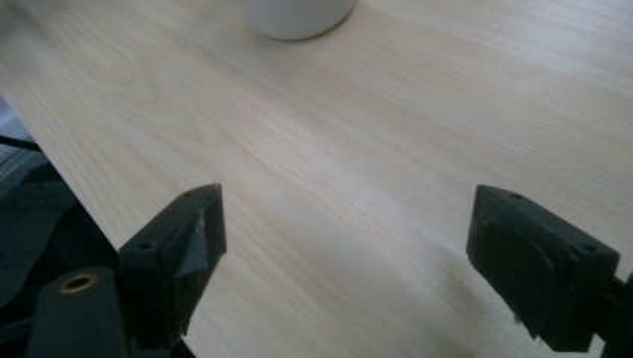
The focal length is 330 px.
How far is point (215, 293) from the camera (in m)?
0.13
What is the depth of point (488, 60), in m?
0.16
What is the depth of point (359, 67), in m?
0.17
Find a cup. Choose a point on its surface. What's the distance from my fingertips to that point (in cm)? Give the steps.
Where the fingertips would meet: at (341, 197), depth: about 11.2 cm
Cup: at (287, 20), depth: about 18.6 cm
Ahead = object depth - fingertip depth = 18.6 - 11.2 = 7.4 cm
Right of the fingertips: about -2.5 cm
Down from the fingertips: about -9.8 cm
Straight-line distance = sqrt(ahead^2 + right^2 + down^2) = sqrt(7.4^2 + (-2.5)^2 + (-9.8)^2) = 12.5 cm
